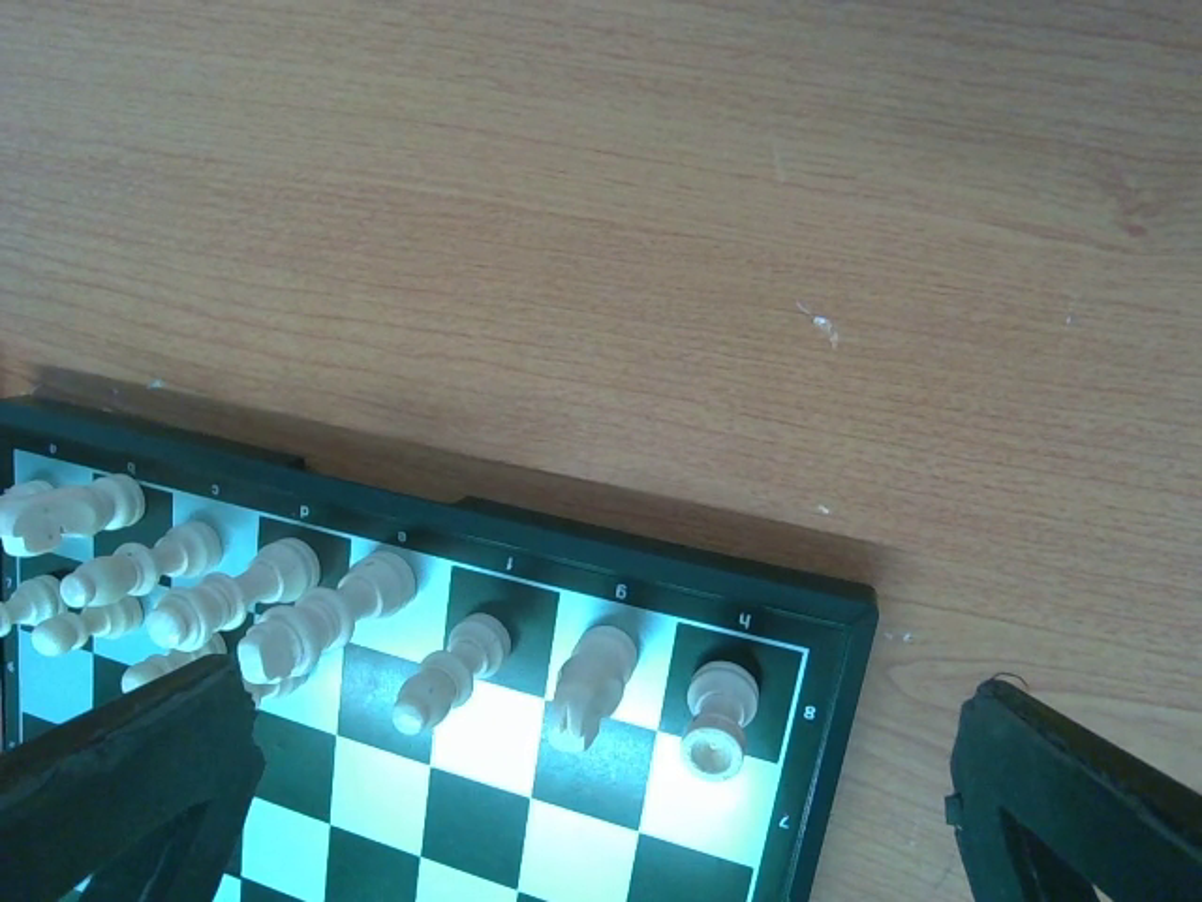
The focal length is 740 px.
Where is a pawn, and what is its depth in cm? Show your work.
Position in the image: (440, 686)
Endpoints: (430, 657), (470, 696)
Span in pixels = sqrt((470 - 430)^2 + (696 - 657)^2) = 56 px
Physical span ≈ 1.4 cm
Depth = focal length * physical span / span in pixels = 740 * 1.4 / 56 = 18.5 cm
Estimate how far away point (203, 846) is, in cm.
8.2
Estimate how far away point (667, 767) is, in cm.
19.4
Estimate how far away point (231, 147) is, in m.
0.22
